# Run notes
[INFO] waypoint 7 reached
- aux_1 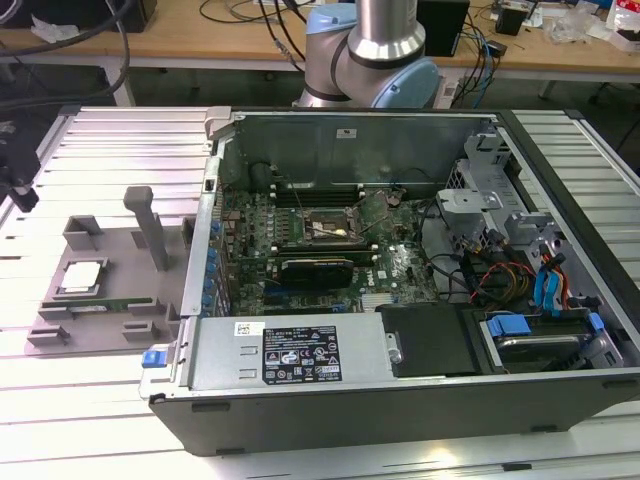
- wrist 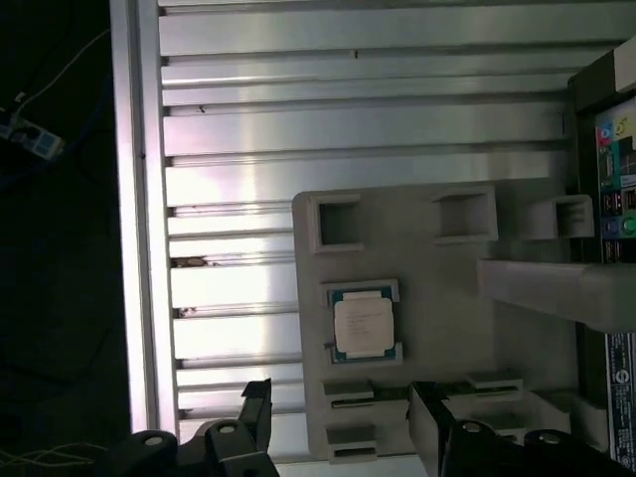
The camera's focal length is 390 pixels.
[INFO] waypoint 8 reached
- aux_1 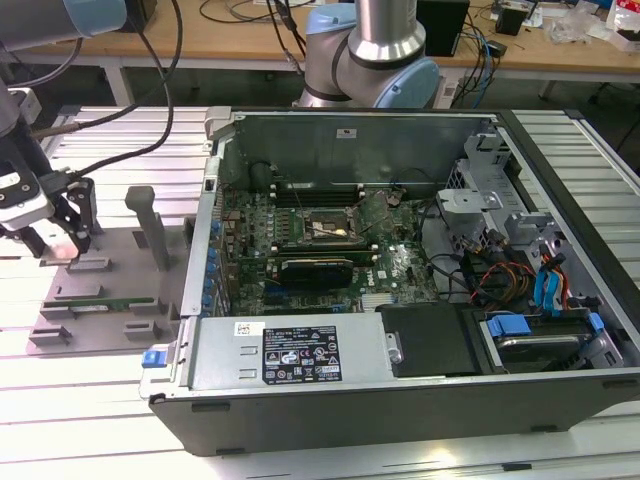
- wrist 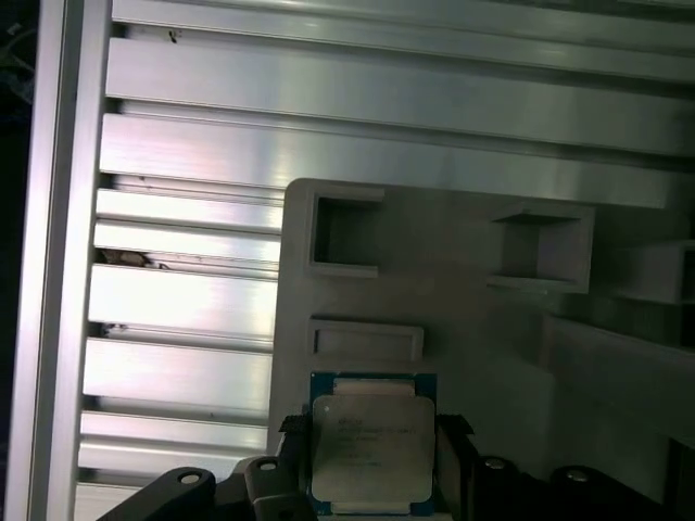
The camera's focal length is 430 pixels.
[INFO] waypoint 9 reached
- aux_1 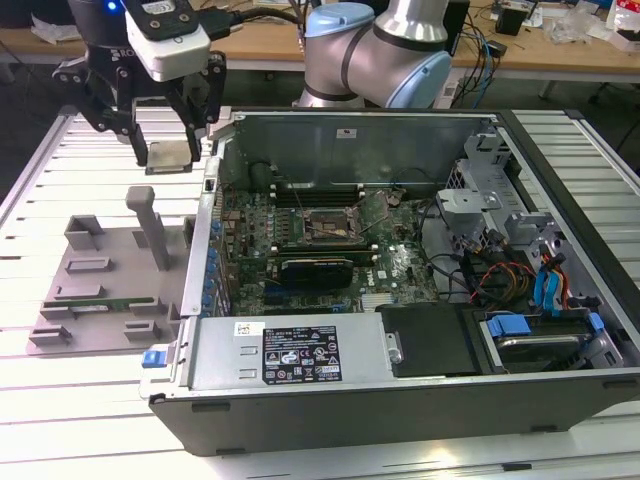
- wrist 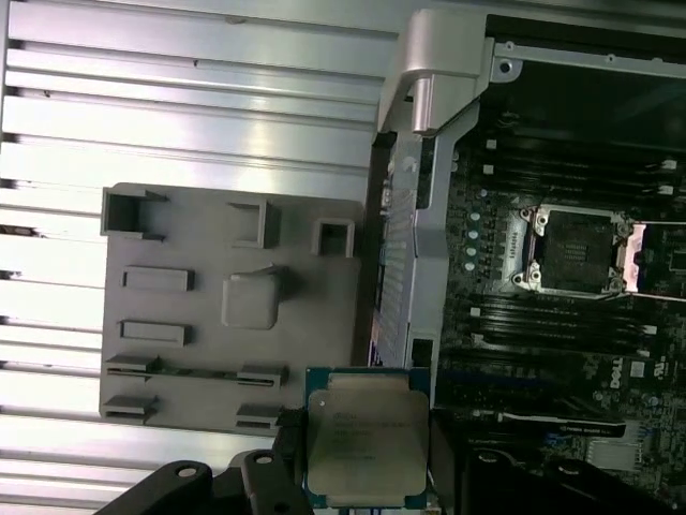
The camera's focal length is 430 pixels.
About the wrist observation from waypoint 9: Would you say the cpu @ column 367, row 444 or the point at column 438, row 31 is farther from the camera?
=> That's the point at column 438, row 31.
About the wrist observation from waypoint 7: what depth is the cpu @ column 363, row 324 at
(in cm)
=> I'd estimate 28.9cm.
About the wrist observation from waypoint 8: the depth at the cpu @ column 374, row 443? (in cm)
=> I'd estimate 14.4cm.
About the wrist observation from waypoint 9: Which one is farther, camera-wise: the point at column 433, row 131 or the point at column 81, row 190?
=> the point at column 81, row 190
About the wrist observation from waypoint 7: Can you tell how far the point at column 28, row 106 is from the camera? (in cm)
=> Roughly 110.8cm from the viewpoint.
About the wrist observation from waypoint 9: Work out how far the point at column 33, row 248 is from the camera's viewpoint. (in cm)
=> The camera is 36.6cm from the point at column 33, row 248.
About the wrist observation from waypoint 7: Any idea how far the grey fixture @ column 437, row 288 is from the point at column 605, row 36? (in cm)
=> 24.7cm
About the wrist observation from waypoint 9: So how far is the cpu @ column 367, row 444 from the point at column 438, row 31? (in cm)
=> It comes to 18.6cm.
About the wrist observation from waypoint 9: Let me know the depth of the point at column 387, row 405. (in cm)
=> 14.7cm, roughly.
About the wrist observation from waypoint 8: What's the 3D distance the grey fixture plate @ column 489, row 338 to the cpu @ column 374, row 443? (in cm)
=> About 10.7cm apart.
